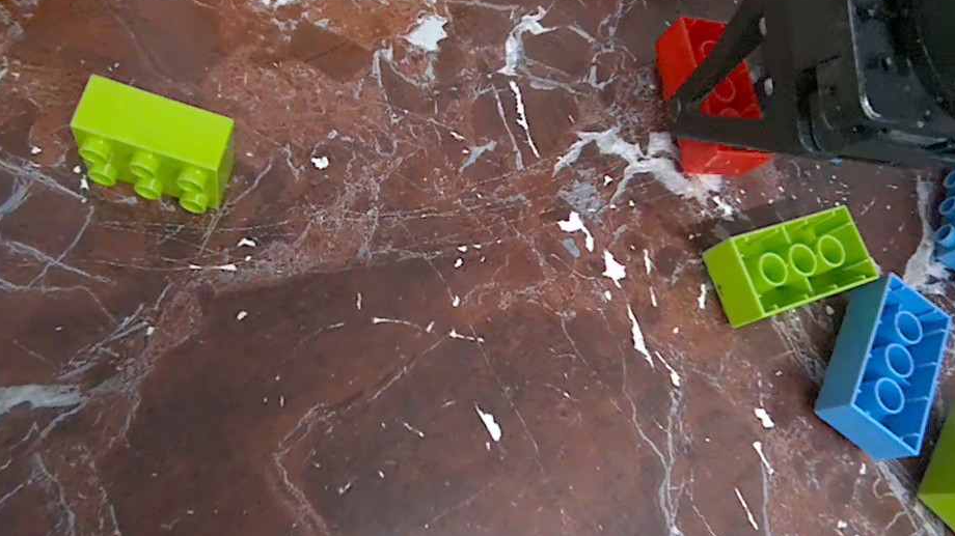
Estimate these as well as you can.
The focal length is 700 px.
Input: Which side edge, right or left, could the green brick at column 787, row 264 reach only after the longer sideways trip?
Output: left
Input: Would you need to subtract from the green lego at column 157, row 144's x-coordinate to reach the centre's x?
Output: no
Input: Right or left: which direction should I push the blue brick at column 877, row 394 to close its gap with the photo's centre line?
Output: left
Input: If I tell someone standing where the camera is to look left of the green lego at column 157, row 144 to find the green brick at column 787, row 264, is that correct advice?
Output: no
